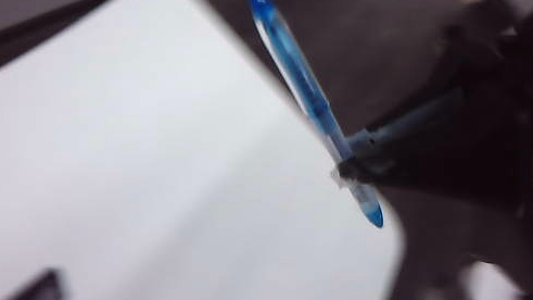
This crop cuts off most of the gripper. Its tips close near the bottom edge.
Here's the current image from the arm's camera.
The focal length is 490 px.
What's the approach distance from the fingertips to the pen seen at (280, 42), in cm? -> 12.3cm
